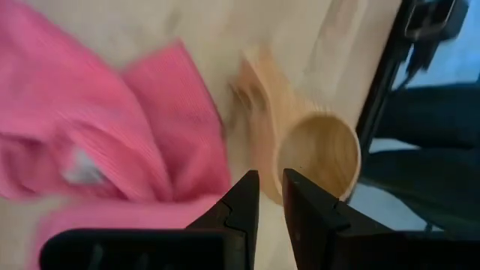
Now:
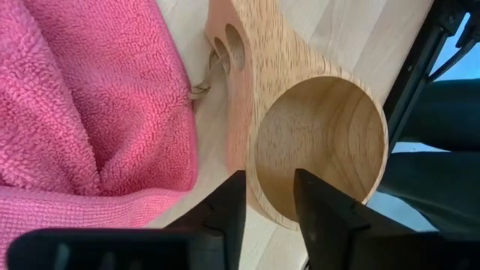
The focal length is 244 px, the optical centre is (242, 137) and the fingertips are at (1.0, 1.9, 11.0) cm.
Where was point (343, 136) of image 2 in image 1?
[330, 149]
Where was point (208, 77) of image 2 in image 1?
[233, 113]
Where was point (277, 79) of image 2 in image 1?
[287, 121]
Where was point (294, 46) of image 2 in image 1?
[295, 100]
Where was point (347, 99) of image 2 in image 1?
[331, 126]
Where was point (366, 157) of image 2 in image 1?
[347, 161]
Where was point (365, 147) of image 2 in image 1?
[345, 155]
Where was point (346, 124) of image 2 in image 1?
[332, 142]
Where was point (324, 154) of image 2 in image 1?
[319, 161]
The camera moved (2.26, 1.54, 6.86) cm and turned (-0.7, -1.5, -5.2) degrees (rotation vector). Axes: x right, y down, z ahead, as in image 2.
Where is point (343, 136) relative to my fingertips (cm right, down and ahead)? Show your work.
Match in image 1: (330, 149)
Lens distortion: small, but there's too little parallax to triangulate reliably
Estimated depth: about 14.2 cm
Right of the camera = (x - centre x) * depth / focal length = (343 - 242) * 14.2 / 244 = 5.9 cm
Down from the camera = (y - centre y) * depth / focal length = (136 - 137) * 14.2 / 244 = -0.1 cm
Offset = (right, down, depth) - fingertips = (5.9, -0.1, 14.2) - (1.0, 1.9, 11.0) = (4.9, -2.0, 3.2) cm
Between the fingers? no
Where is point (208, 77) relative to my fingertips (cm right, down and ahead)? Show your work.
Match in image 1: (233, 113)
Lens distortion: small
With the camera's turn undone = (233, 113) rotated by (0.7, 1.5, 5.2) degrees = (242, 110)
Parallax in x = 242 - 208 = 34 px
Pixels from centre = 242 - 242 = 0 px
Depth = (focal length * move right - pixels from centre * move ahead) / parallax = (244 * 2.26 - 0 * 6.86) / 34 = (551.44 - 0) / 34 = 551.44 / 34 = 16.2 cm
Right of the camera = (x - centre x) * depth / focal length = (208 - 242) * 16.2 / 244 = -2.3 cm
Down from the camera = (y - centre y) * depth / focal length = (77 - 137) * 16.2 / 244 = -4.0 cm
Offset = (right, down, depth) - fingertips = (-2.3, -4.0, 16.2) - (1.0, 1.9, 11.0) = (-3.3, -5.9, 5.2) cm
Between the fingers? no
